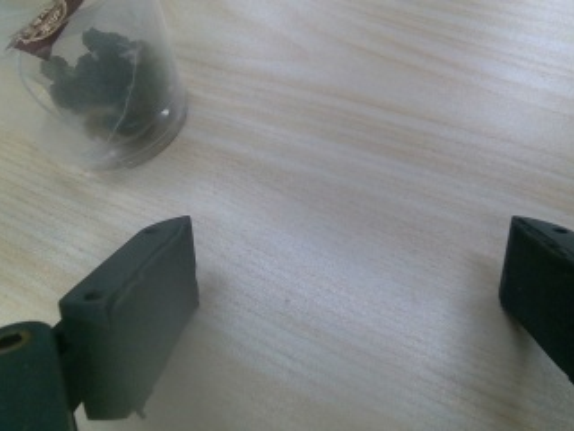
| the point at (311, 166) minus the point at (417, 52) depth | -2.3 centimetres. |
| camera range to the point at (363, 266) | 10.7 centimetres. |
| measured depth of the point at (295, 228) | 11.4 centimetres. |
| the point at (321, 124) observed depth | 13.2 centimetres. |
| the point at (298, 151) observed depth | 12.8 centimetres. |
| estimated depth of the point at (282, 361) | 9.7 centimetres. |
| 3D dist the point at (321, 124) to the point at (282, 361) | 7.7 centimetres. |
